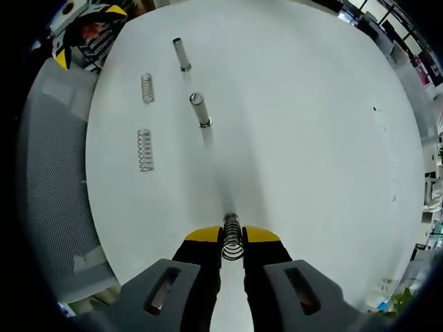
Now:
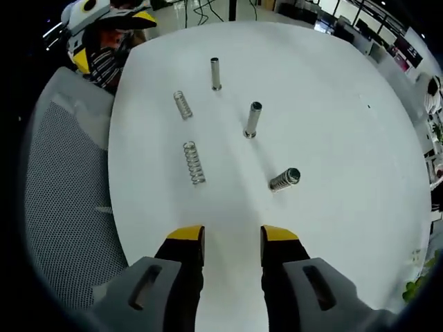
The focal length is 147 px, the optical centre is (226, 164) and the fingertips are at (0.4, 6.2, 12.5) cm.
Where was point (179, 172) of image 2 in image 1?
[131, 158]
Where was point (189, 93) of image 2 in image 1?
[156, 74]
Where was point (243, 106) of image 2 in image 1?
[211, 92]
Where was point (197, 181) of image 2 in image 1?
[145, 169]
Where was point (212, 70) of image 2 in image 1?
[176, 50]
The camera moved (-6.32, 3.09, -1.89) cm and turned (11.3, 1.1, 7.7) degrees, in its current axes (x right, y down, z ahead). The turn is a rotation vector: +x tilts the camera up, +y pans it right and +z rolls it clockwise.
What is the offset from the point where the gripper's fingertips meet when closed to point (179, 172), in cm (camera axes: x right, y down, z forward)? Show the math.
Same point in image 1: (131, 158)
Lens distortion: too large to triangulate
Depth by eye ~ 17.4 cm
Right of the camera ~ -5.8 cm
Down from the camera ~ 1.1 cm
Offset = (right, down, depth) - fingertips = (-5.8, 1.1, 17.4) - (0.4, 6.2, 12.5) = (-6.2, -5.1, 4.9) cm
Would the fingertips close on that exact spot? no
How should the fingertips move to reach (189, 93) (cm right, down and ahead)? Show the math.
Same point in image 1: (156, 74)
Lens distortion: too large to triangulate
Depth by eye ~ 21.7 cm
Right of the camera ~ -6.2 cm
Down from the camera ~ -11.7 cm
Offset = (right, down, depth) - fingertips = (-6.2, -11.7, 21.7) - (0.4, 6.2, 12.5) = (-6.6, -17.9, 9.2) cm
Would the fingertips close on that exact spot? no
